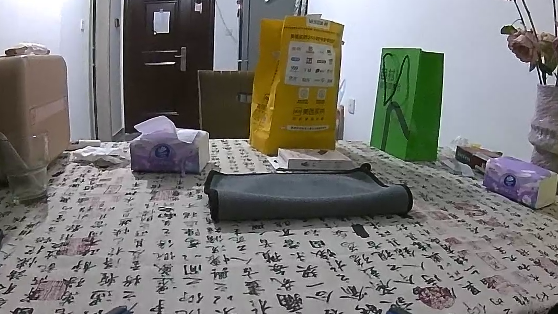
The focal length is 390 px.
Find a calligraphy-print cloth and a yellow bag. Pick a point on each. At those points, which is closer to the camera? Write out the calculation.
Calligraphy-print cloth: at (261, 274), depth: about 38.4 cm
Yellow bag: at (295, 86), depth: about 78.1 cm
Compare the depths: 38.4 < 78.1
Answer: calligraphy-print cloth
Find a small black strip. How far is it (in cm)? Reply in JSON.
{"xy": [360, 231], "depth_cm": 48.8}
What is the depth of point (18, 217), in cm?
48.6
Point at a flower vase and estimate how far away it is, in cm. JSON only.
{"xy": [556, 122], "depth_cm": 64.5}
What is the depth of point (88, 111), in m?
3.397
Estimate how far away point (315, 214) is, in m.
0.517
